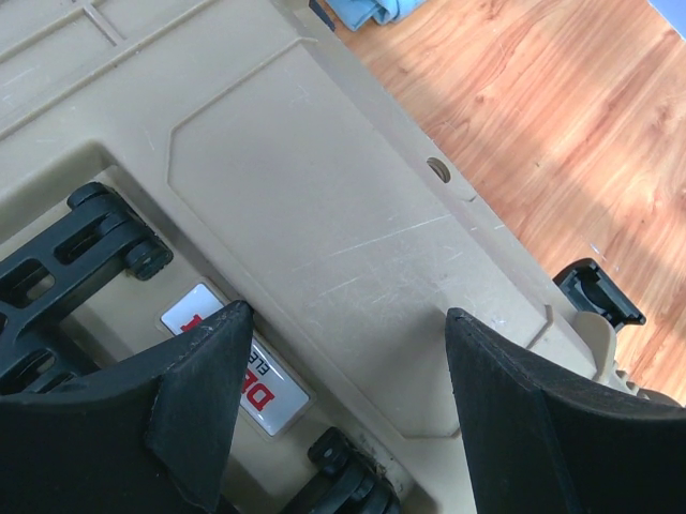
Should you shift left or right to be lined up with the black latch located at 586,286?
right
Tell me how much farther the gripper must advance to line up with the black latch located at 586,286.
69 millimetres
